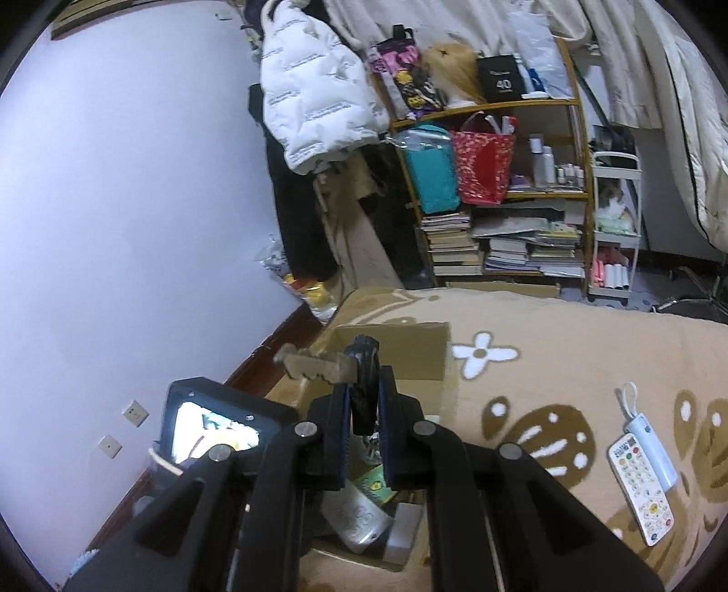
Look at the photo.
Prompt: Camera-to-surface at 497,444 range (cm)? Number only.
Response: 26.4

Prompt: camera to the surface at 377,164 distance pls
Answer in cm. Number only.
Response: 109.3

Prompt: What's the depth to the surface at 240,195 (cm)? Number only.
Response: 107.1

